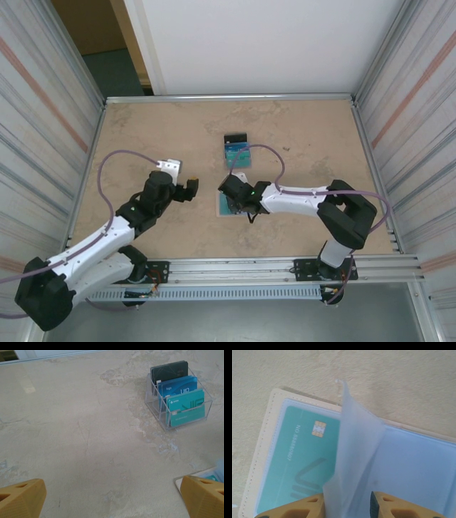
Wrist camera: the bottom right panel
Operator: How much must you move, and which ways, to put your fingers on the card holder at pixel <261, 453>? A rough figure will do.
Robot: 7 cm left, 1 cm up, 3 cm forward
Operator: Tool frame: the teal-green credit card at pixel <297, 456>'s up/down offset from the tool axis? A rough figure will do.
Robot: 1 cm up
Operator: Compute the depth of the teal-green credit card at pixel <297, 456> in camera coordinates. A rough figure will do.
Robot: 12 cm
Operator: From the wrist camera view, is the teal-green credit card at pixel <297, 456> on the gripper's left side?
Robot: Yes
